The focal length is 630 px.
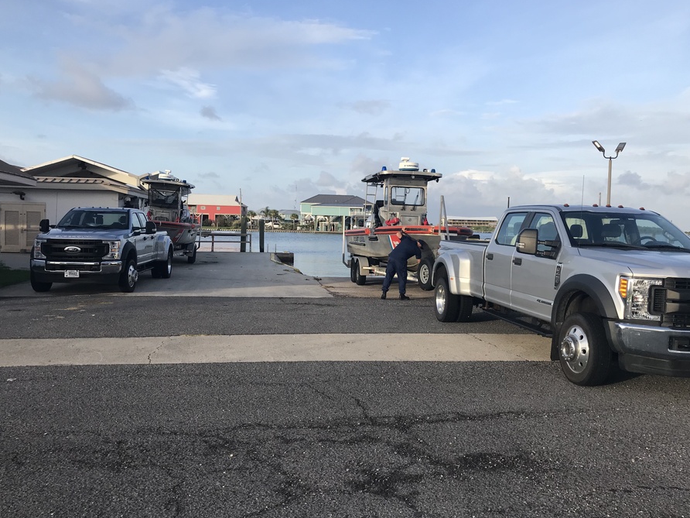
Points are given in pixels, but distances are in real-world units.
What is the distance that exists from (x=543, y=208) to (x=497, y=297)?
138cm

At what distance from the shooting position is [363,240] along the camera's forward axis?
58.8 ft

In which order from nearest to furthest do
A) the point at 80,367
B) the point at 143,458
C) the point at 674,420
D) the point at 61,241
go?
1. the point at 143,458
2. the point at 674,420
3. the point at 80,367
4. the point at 61,241

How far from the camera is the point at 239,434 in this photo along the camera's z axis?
4.90 m

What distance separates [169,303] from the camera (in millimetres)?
12263

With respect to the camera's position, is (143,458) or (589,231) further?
(589,231)

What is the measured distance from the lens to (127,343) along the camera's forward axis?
8289 millimetres

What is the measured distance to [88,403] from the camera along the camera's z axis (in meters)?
5.65

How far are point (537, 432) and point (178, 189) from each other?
22.0 metres

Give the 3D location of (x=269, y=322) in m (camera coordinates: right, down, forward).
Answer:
(-1.21, 1.02, 10.17)

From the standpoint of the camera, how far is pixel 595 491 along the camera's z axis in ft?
13.1

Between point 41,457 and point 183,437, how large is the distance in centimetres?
98

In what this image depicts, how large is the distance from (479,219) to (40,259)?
11.3 metres

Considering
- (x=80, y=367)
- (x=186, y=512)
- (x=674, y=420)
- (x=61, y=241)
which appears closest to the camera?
(x=186, y=512)

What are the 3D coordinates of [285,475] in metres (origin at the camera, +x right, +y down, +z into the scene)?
(-0.39, 1.42, 4.15)

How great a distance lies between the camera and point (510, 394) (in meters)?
6.16

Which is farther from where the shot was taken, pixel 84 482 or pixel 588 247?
pixel 588 247

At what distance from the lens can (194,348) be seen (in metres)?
8.01

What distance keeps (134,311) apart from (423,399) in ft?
22.5

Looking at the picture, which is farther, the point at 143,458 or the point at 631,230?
the point at 631,230

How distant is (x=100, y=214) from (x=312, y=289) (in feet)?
17.9

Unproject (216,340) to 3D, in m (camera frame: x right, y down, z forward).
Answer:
(-1.73, 1.10, 8.57)

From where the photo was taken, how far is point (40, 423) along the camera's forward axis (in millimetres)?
5089
